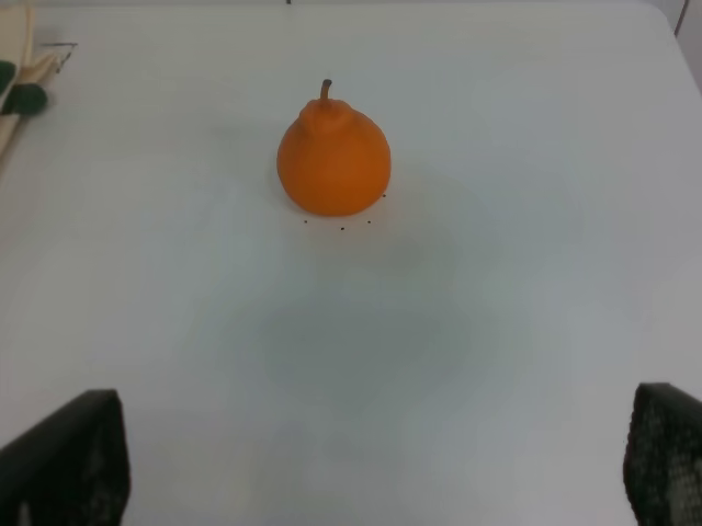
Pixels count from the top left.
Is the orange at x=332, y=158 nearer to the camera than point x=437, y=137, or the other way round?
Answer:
orange at x=332, y=158
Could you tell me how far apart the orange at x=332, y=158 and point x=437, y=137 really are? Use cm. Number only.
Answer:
13.3
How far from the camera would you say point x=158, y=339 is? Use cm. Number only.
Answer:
42.3
